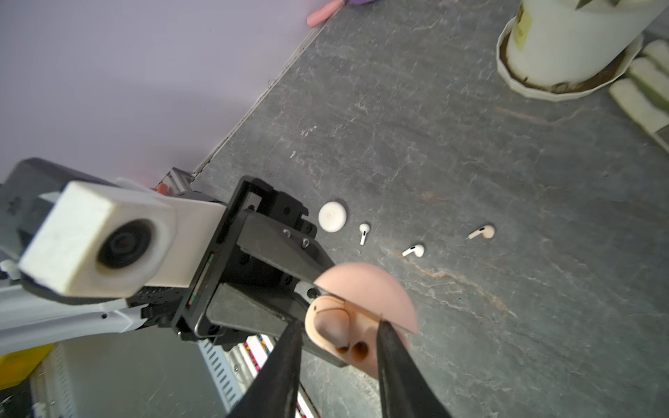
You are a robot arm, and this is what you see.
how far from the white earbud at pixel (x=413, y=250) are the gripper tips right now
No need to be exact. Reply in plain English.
The white earbud at pixel (x=413, y=250) lies roughly 29 centimetres from the fingertips.
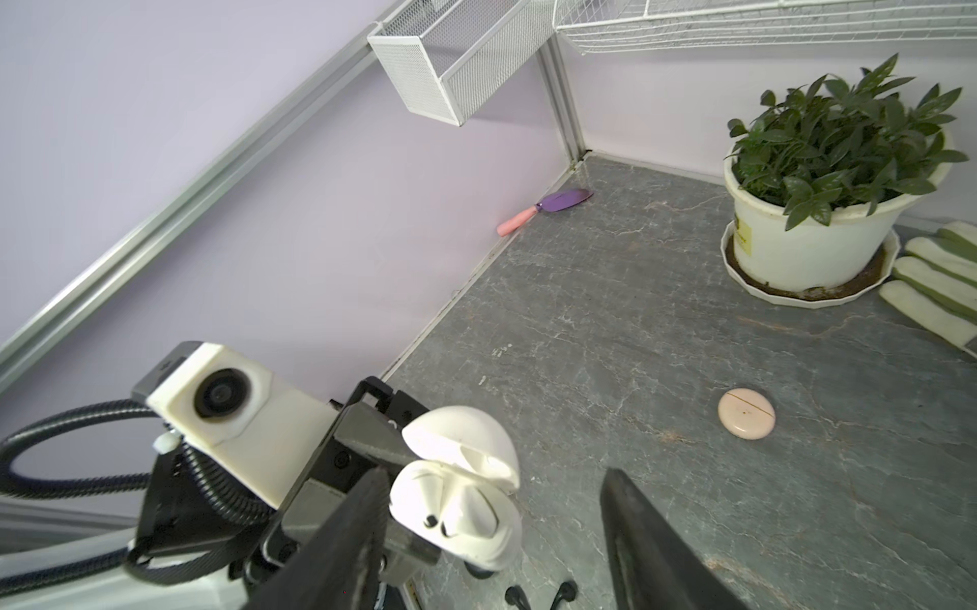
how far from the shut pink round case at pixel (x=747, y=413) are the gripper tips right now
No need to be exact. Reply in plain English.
The shut pink round case at pixel (x=747, y=413) lies roughly 38 centimetres from the fingertips.
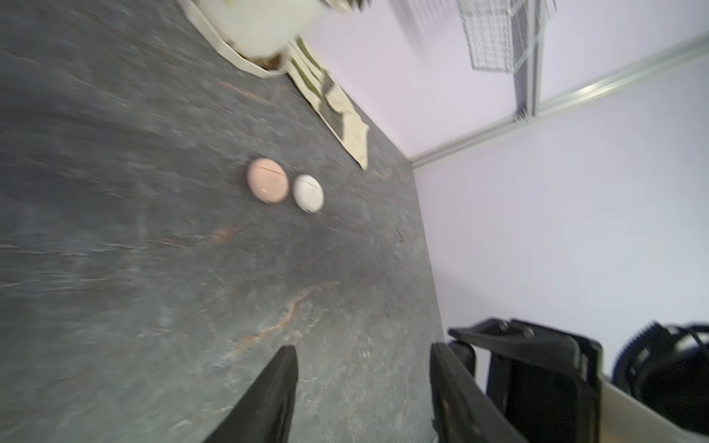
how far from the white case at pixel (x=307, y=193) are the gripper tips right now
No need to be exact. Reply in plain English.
The white case at pixel (x=307, y=193) lies roughly 27 centimetres from the fingertips.
